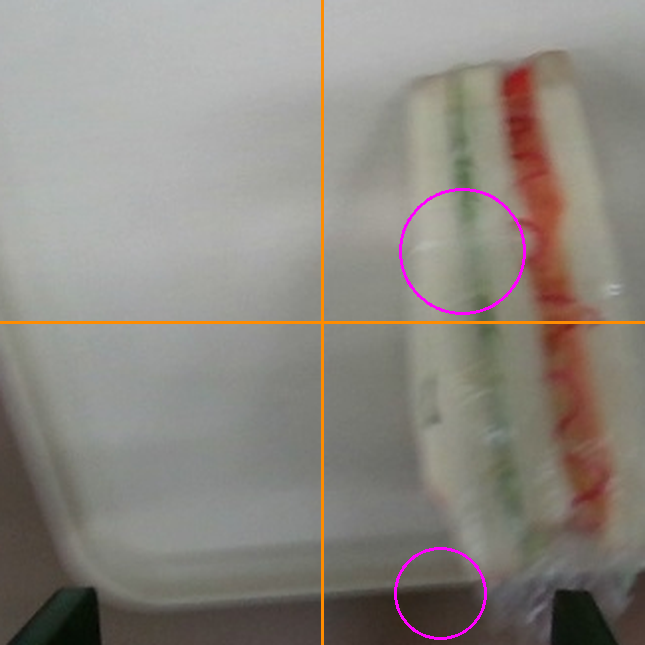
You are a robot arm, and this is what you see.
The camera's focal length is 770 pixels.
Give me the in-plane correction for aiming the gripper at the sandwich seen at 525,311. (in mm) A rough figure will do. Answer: Right: 46 millimetres, up: 57 millimetres.
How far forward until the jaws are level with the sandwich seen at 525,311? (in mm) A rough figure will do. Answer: About 35 millimetres.
